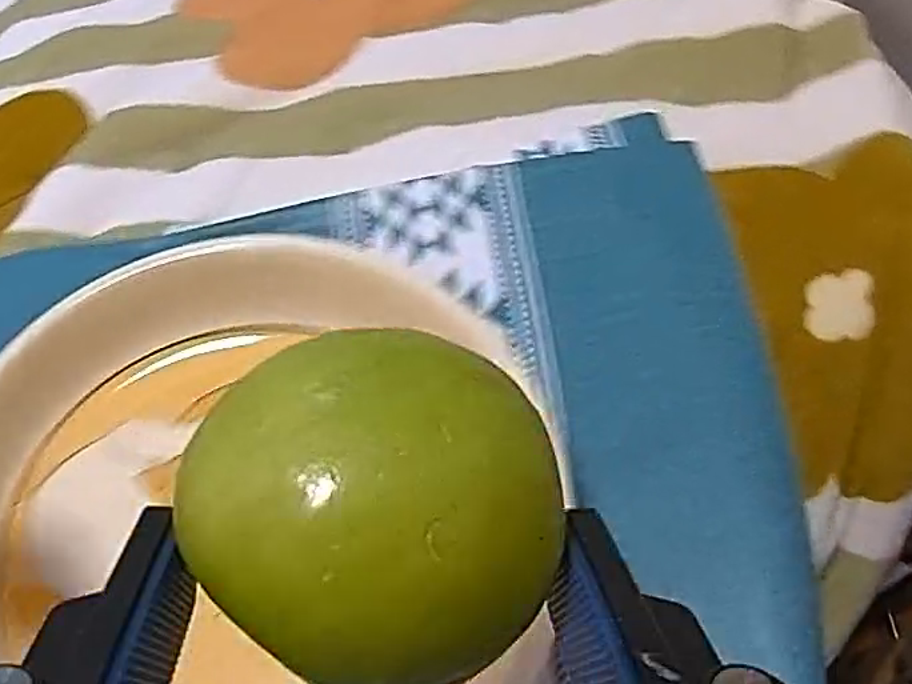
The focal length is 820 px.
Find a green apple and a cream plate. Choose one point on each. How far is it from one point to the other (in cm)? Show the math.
Green apple: pixel (374, 490), depth ~ 8.9 cm
Cream plate: pixel (247, 284), depth ~ 27.3 cm
Difference across the image ~ 5.1 cm
Depth difference = 27.3 - 8.9 = 18.4 cm
Distance = sqrt(difference across the image**2 + depth difference**2) = sqrt(5.1**2 + 18.4**2) = 19.1 cm
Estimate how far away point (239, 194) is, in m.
0.61
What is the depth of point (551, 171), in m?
0.30
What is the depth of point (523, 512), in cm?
9.3
